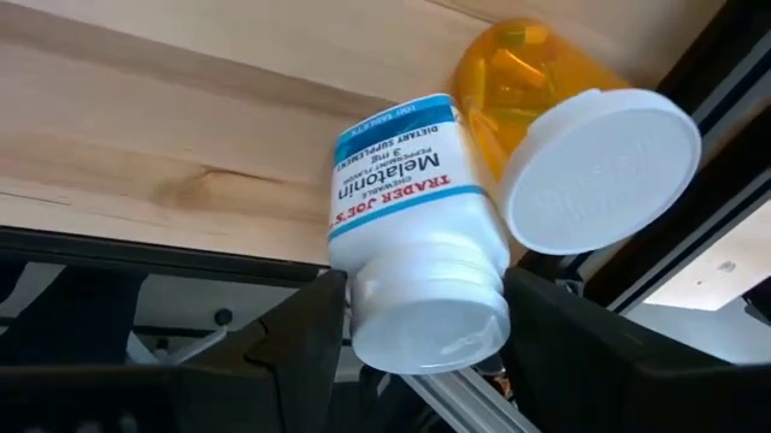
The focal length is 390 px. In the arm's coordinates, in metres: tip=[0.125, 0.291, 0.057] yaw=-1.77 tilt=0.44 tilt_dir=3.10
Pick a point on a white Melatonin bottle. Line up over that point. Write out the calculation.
White Melatonin bottle: at (404, 229)
Spot straight below the gripper: (431, 281)
Offset right in the picture: about -0.008 m
Offset up in the picture: about 0.018 m
Picture right, in the arm's axes = (cos(yaw), sin(yaw)) = (cos(-1.77), sin(-1.77)) = (-0.198, -0.980)
Picture up, in the arm's axes = (-sin(yaw), cos(yaw)) = (0.980, -0.198)
Move = offset right * picture right + offset up * picture up = -0.008 * (-0.198, -0.980) + 0.018 * (0.980, -0.198) = (0.019, 0.004) m
New position = tip + move = (0.125, 0.291) + (0.019, 0.004) = (0.144, 0.295) m
Distance to move = sqrt(0.019^2 + 0.004^2) = 0.019 m
Lined up before the move (within 0.02 m)? 0.019 < 0.02, so yes
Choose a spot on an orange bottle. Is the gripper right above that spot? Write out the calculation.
Orange bottle: at (529, 83)
Spot straight below the gripper: (431, 281)
Offset right in the picture: about 0.039 m
Offset up in the picture: about 0.029 m
Picture right, in the arm's axes = (cos(yaw), sin(yaw)) = (cos(-1.77), sin(-1.77)) = (-0.198, -0.980)
Picture up, in the arm's axes = (-sin(yaw), cos(yaw)) = (0.980, -0.198)
Move = offset right * picture right + offset up * picture up = 0.039 * (-0.198, -0.980) + 0.029 * (0.980, -0.198) = (0.021, -0.044) m
New position = tip + move = (0.125, 0.291) + (0.021, -0.044) = (0.146, 0.247) m
Distance to move = sqrt(0.021^2 + (-0.044)^2) = 0.049 m
Lined up (within 0.02 m)? 0.049 >= 0.02, so no
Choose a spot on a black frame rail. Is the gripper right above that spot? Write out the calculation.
Black frame rail: at (143, 260)
Spot straight below the gripper: (431, 281)
Offset right in the picture: about -0.120 m
Offset up in the picture: about -0.048 m (measured in the arm's xy plane; from this camera angle, the point appears above the landing spot)
Picture right, in the arm's axes = (cos(yaw), sin(yaw)) = (cos(-1.77), sin(-1.77)) = (-0.198, -0.980)
Picture up, in the arm's axes = (-sin(yaw), cos(yaw)) = (0.980, -0.198)
Move = offset right * picture right + offset up * picture up = -0.120 * (-0.198, -0.980) + (-0.048) * (0.980, -0.198) = (-0.023, 0.127) m
New position = tip + move = (0.125, 0.291) + (-0.023, 0.127) = (0.102, 0.418) m
Distance to move = sqrt((-0.023)^2 + 0.127^2) = 0.129 m
Lined up (within 0.02 m)? 0.129 >= 0.02, so no
